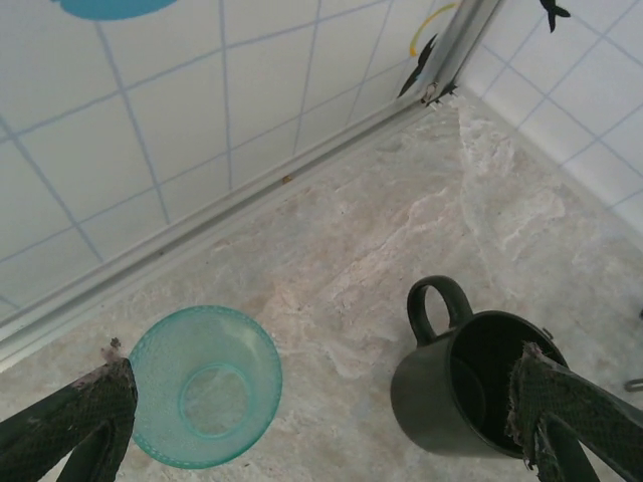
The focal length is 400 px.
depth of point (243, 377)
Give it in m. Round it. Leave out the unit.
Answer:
0.29
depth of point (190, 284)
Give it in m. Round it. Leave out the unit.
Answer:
0.31
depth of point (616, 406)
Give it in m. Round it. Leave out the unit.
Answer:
0.07
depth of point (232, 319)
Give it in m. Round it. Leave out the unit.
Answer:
0.22
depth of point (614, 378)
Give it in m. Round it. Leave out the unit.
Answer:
0.34
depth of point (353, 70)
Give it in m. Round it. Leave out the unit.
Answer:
0.39
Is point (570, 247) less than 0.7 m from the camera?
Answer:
yes
